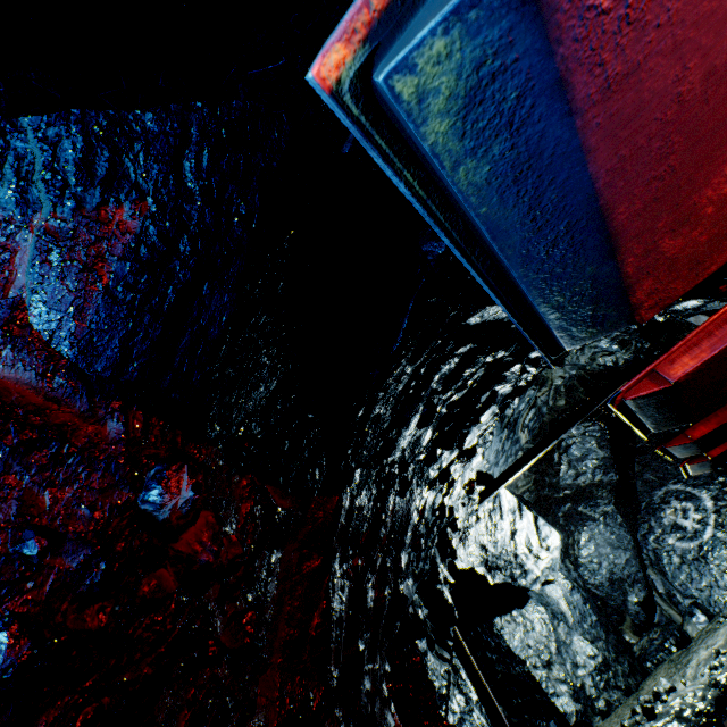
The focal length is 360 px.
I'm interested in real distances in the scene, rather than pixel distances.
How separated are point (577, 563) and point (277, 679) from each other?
501 inches

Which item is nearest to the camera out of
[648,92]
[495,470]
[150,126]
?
[648,92]

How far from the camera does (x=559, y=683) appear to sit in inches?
357

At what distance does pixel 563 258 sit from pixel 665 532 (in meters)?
14.3

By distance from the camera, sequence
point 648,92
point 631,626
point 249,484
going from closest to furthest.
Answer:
point 648,92, point 249,484, point 631,626

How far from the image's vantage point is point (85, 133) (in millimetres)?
1242

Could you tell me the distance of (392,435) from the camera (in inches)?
127

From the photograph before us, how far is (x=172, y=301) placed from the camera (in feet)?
4.76

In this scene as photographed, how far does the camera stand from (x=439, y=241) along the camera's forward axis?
2.55m

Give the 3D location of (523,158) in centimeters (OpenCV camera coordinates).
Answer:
(42, -53, 95)

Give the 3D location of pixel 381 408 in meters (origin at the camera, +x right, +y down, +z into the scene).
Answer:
(0.15, 0.38, 3.04)

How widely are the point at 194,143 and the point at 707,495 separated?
14.9 meters

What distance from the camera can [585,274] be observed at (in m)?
1.36

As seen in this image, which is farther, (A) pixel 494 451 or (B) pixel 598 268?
(A) pixel 494 451

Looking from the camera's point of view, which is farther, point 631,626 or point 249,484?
point 631,626

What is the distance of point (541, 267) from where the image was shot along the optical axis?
51.4 inches

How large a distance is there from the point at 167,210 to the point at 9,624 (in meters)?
1.42

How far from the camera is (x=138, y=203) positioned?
1.34 meters

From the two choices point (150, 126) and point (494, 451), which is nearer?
point (150, 126)

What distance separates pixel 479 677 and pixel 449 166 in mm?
7602

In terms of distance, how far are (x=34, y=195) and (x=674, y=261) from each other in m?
2.36

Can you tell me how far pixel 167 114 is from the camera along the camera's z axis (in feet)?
4.40

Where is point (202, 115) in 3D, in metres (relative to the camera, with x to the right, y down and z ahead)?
(-0.61, -0.95, 1.38)
